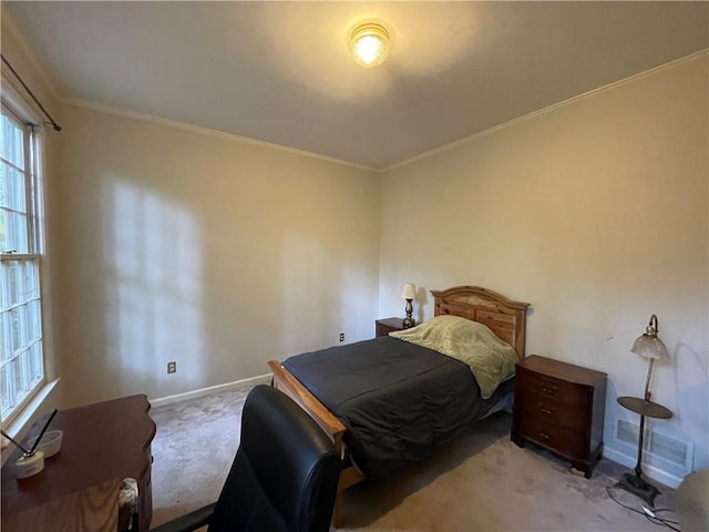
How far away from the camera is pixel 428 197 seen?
3807mm

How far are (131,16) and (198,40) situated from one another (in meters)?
0.32

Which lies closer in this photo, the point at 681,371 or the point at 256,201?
the point at 681,371

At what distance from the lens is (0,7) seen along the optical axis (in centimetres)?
155

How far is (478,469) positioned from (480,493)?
9.3 inches

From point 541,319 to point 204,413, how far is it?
3.20 meters

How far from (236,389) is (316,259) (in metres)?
1.74

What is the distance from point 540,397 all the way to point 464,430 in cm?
62

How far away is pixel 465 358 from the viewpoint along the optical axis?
8.34ft

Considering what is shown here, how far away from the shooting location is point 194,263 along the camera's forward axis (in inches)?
123

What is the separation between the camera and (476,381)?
2.43m

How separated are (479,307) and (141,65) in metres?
3.43

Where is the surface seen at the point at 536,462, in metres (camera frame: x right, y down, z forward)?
(1.34, 1.45, 2.26)

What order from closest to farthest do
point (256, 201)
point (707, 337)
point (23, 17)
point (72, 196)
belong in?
1. point (23, 17)
2. point (707, 337)
3. point (72, 196)
4. point (256, 201)

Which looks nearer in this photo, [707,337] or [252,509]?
[252,509]

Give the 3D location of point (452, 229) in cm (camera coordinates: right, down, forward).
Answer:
(112, -41, 351)

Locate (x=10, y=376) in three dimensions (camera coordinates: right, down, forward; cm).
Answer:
(-197, 63, 176)

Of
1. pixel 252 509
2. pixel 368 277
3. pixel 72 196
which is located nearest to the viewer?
pixel 252 509

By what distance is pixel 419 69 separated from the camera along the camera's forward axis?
207cm

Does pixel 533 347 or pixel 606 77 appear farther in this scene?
pixel 533 347

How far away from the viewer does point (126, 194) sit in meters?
2.78

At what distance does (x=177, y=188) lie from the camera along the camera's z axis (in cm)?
300

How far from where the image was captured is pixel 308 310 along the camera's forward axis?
3906 mm
